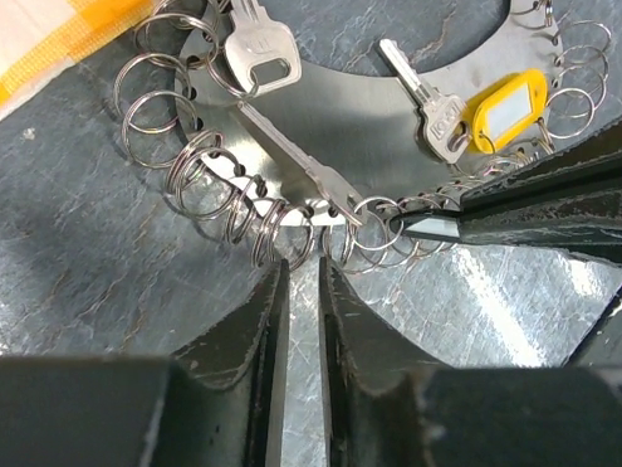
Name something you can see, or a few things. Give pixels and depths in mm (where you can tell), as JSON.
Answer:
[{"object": "keyring", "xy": [339, 96]}, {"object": "yellow tag", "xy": [503, 115], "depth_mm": 195}, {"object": "orange checked cloth", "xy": [13, 8], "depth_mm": 115}, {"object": "longer key", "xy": [318, 175], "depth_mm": 157}, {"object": "grey stone worktop", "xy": [50, 272], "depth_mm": 133}]

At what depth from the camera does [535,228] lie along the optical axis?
126 millimetres

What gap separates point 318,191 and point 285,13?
59 millimetres

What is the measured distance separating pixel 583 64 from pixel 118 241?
0.22 meters

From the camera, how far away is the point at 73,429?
0.103 feet

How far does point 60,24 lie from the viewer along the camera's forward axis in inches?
4.72

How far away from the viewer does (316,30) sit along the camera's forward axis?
16.1 centimetres

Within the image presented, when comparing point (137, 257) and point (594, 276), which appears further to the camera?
point (594, 276)

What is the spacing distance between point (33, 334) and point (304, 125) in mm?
100

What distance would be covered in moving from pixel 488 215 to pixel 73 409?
0.410ft

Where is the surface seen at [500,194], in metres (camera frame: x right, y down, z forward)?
(0.052, -0.011, 0.135)

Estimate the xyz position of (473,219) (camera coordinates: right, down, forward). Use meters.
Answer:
(0.047, -0.004, 0.142)

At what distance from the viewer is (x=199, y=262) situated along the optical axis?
0.15m

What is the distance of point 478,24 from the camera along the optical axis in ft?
0.64

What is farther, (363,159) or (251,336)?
(363,159)

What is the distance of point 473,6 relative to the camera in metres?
0.19

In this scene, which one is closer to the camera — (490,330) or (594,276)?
(490,330)

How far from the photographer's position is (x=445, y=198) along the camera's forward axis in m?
0.19
